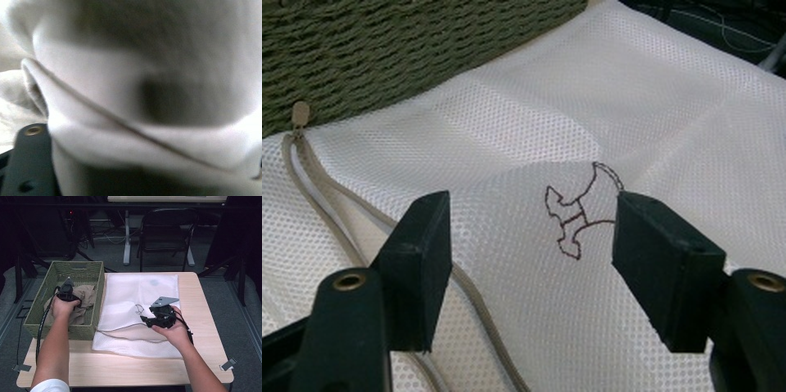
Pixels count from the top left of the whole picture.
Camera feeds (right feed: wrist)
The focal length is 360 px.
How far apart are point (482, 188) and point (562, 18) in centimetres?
28.5

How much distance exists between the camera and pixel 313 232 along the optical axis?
222 millimetres

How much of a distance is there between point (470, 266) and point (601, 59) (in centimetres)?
28.8

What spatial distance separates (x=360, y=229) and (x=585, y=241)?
0.148 m

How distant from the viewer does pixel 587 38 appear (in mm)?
385

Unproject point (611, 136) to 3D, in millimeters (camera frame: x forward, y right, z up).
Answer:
(305, 73, 50)

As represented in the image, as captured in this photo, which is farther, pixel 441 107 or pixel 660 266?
pixel 441 107

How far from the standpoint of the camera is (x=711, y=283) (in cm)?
7.4

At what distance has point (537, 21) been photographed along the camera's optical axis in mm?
367

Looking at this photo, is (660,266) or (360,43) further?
(360,43)

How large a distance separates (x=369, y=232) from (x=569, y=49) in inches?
10.64

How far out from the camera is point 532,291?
0.183 meters

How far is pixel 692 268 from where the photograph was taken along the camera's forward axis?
7.3cm

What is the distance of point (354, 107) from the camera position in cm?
27.6

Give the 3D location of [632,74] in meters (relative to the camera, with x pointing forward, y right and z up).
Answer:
(0.357, 0.107, 0.120)

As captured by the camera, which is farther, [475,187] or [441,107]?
[441,107]

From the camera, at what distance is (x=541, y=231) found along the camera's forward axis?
0.651 feet
